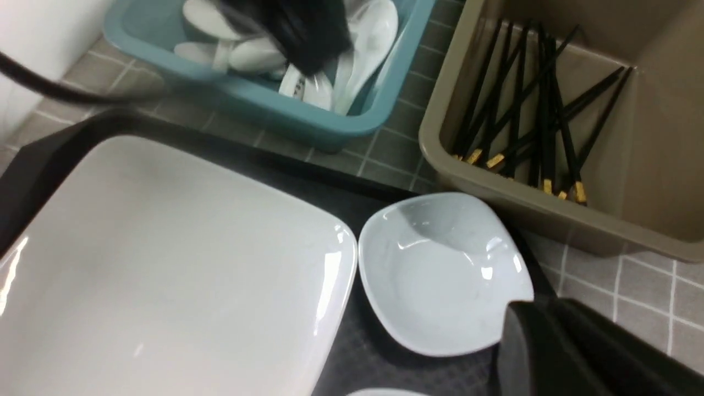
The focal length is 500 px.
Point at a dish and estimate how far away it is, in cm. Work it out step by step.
Position in the image: (443, 271)
Edges: (413, 198), (474, 351)
Size in the image = √((474 − 413)² + (351 − 198)²) = 165 px
Physical size ≈ 12.6 cm
Distance from the camera = focal length × physical size ÷ size in the image = 500 × 12.6 ÷ 165 = 38.2 cm
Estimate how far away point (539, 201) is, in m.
0.350
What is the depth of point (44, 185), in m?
0.384
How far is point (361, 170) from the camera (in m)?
0.447
